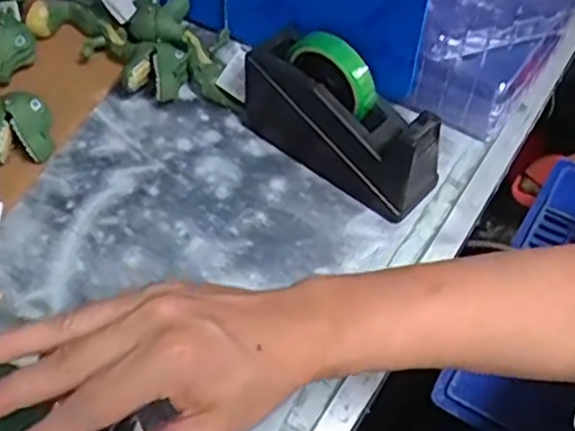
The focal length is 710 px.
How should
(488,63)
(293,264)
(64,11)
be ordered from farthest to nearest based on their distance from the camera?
(64,11) > (488,63) > (293,264)

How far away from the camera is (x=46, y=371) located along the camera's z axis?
0.334 m

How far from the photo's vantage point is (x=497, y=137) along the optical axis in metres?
0.750

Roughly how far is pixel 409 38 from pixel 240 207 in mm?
245

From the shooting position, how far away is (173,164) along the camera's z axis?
72.1cm

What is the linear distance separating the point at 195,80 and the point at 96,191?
6.56 inches

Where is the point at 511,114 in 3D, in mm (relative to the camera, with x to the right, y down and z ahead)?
(240, -108, 752)

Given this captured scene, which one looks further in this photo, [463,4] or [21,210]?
[463,4]

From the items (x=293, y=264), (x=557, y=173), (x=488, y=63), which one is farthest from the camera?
(x=557, y=173)

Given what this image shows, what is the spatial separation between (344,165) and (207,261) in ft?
0.524

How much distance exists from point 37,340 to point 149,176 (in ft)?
1.232

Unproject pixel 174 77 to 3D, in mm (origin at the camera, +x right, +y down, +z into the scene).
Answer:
(-118, -144, 753)

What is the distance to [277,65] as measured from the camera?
2.216 feet

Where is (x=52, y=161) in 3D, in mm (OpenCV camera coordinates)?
(-234, -54, 725)

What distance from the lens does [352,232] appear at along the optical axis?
2.212 ft

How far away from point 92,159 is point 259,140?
0.168m

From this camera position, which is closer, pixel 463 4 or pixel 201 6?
pixel 463 4

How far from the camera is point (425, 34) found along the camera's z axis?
2.325 feet

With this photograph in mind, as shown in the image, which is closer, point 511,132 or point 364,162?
point 364,162

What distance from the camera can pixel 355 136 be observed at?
65.7cm

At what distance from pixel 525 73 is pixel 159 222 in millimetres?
416

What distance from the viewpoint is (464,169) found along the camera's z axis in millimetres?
735

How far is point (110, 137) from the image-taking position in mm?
751
